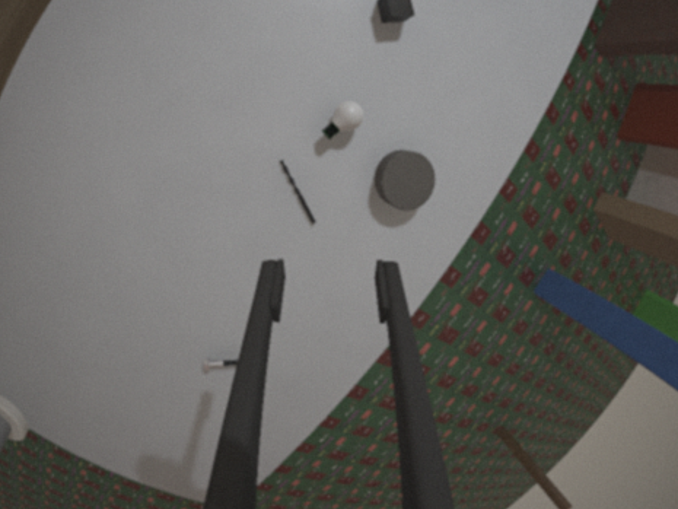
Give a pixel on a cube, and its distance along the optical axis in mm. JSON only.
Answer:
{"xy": [395, 8], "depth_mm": 240}

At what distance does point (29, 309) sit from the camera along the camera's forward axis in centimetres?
26.8

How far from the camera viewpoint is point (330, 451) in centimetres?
163.3

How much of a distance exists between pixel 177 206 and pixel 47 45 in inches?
8.64

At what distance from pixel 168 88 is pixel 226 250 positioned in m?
0.160

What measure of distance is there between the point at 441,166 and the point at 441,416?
183.6cm

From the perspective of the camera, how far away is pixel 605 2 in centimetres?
110.9

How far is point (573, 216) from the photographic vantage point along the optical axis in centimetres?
150.6

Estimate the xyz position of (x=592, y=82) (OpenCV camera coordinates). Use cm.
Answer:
(136.4, -88.2, 125.9)

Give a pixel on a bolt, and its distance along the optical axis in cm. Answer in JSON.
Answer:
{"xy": [217, 363], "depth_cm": 33.9}

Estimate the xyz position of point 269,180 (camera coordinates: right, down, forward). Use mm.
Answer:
(-64, -67, 295)

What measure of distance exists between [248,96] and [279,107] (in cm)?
2.9

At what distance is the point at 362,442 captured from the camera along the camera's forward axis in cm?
166.7

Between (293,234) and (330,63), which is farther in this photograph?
(293,234)

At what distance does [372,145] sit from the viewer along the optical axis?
30.7 centimetres

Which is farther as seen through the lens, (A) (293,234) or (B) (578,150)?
(B) (578,150)

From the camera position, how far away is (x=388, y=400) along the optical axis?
1.580m

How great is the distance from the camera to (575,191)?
1.452m

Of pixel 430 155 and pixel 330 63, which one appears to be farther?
pixel 430 155

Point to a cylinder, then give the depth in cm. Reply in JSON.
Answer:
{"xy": [404, 180], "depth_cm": 30.5}

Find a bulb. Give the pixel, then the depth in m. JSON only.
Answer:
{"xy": [344, 118], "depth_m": 0.269}
